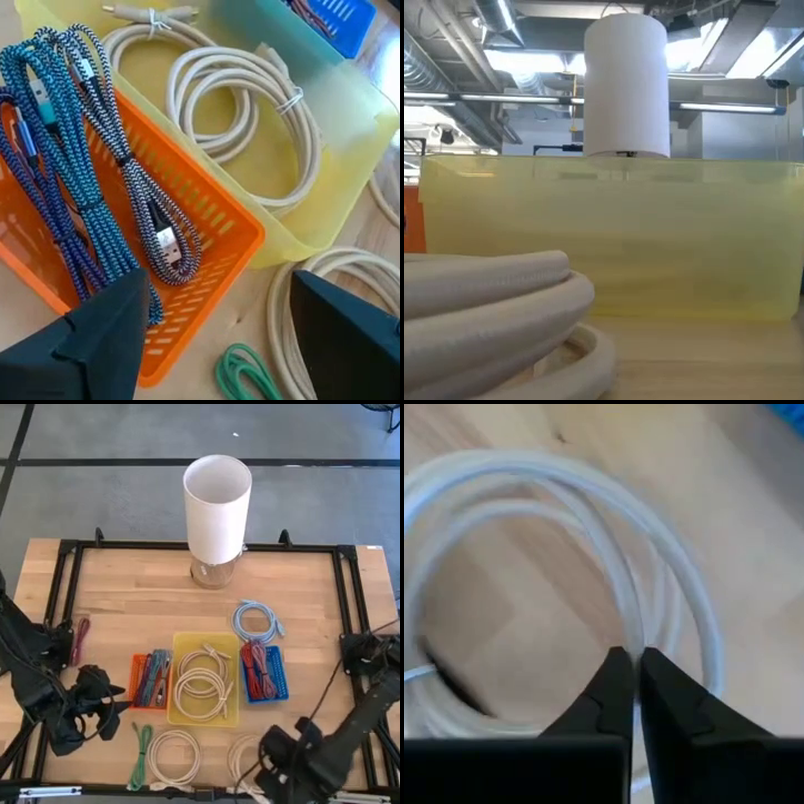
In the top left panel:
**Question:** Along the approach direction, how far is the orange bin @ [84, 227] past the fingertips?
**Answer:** 10.7 cm from the fingertips.

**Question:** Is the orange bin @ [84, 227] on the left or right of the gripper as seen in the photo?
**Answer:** Left, as far as I can tell.

